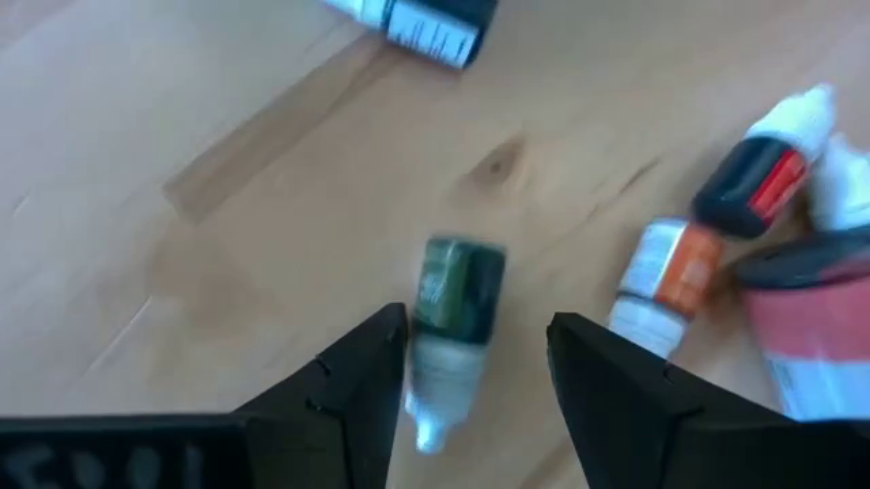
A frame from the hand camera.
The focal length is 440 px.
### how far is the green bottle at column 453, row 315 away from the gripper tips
1.4 centimeters

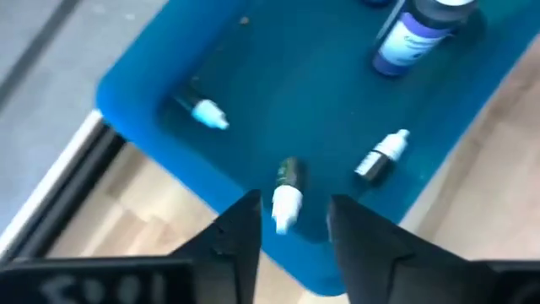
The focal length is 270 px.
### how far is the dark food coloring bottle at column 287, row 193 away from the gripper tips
8.0 centimeters

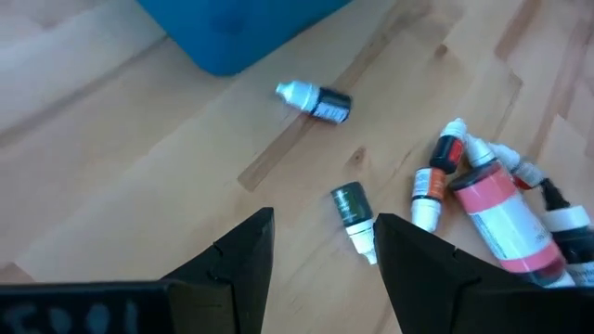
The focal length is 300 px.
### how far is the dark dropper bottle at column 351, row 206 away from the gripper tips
6.7 centimeters

